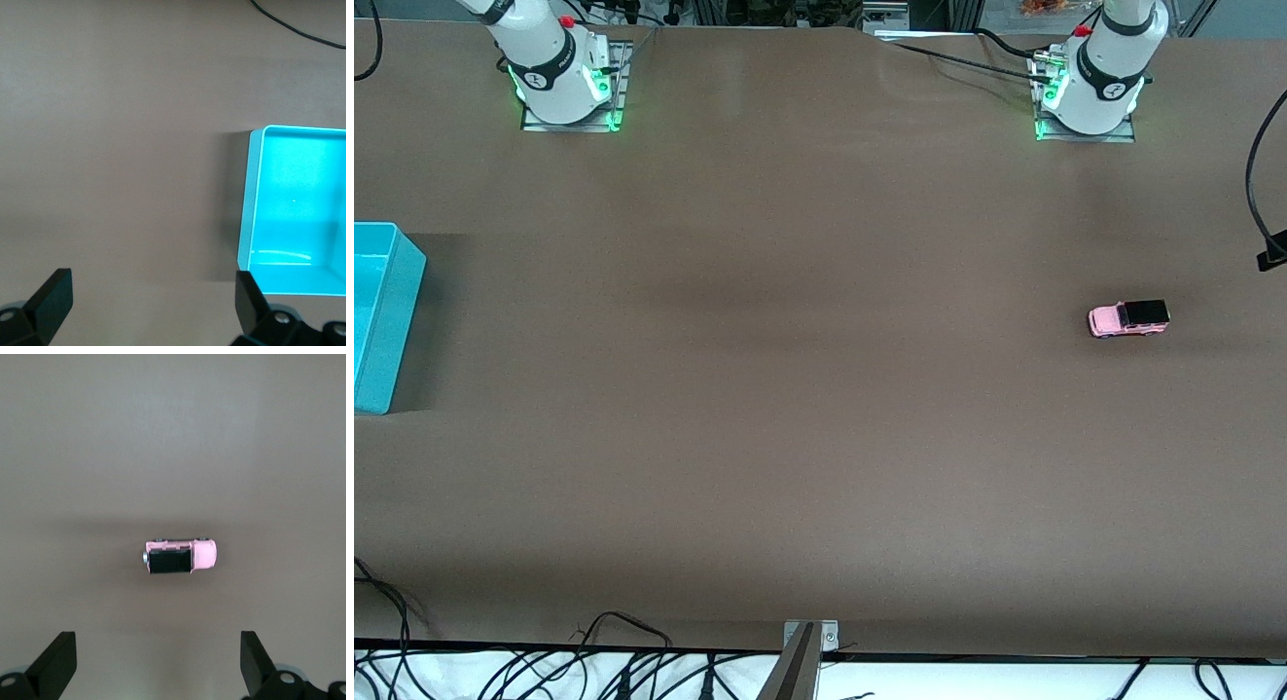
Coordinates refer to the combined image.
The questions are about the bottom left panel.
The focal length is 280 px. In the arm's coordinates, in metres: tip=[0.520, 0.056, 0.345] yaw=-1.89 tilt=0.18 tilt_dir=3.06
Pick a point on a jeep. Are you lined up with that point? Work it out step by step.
Jeep: pixel (180, 556)
Going straight down, the gripper lands at: (162, 514)
Error right in the picture ≈ 0.030 m
Error up in the picture ≈ -0.064 m
Picture right, in the arm's axes = (cos(yaw), sin(yaw)) = (cos(-1.89), sin(-1.89)) = (-0.314, -0.949)
Picture up, in the arm's axes = (-sin(yaw), cos(yaw)) = (0.949, -0.314)
Move = error right × picture right + error up × picture up = 0.030 × (-0.314, -0.949) + (-0.064) × (0.949, -0.314) = (-0.070, -0.008) m
Goal = tip + move = (0.520, 0.056) + (-0.070, -0.008) = (0.450, 0.048) m
Length of the move = √((-0.070)² + (-0.008)²) = 0.070 m
Lined up (within 0.02 m)? 0.070 ≥ 0.02, so no
